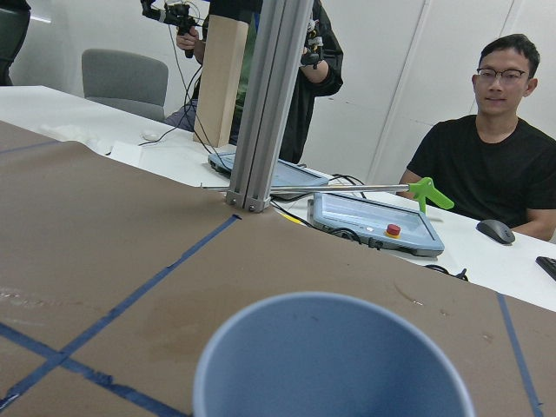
Out of the spot at pixel <276, 148> and the spot at pixel <454, 254>, the one further from the camera is the spot at pixel <454, 254>.
The straight-line distance between the spot at pixel <276, 148> and the spot at pixel <454, 254> is 573 mm.
The distance separating the spot at pixel <54, 219> and the spot at pixel <239, 227> is roughly 241 mm.
Weighing the spot at pixel <54, 219> against the spot at pixel <86, 271> for camera distance, the nearer is the spot at pixel <86, 271>.
